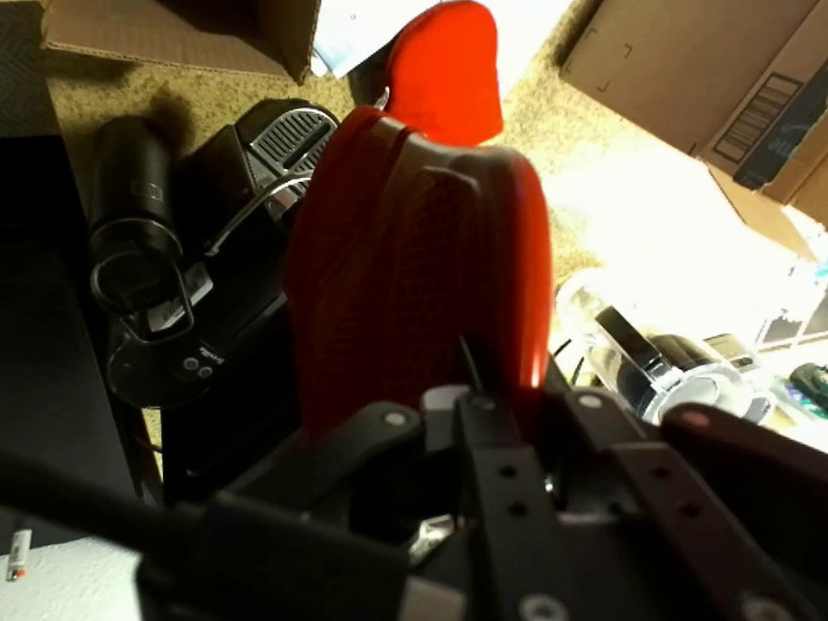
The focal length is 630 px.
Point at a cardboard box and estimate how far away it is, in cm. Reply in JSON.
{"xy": [231, 35], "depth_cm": 45.6}
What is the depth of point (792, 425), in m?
1.226
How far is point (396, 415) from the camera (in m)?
0.119
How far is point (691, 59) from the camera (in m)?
0.613
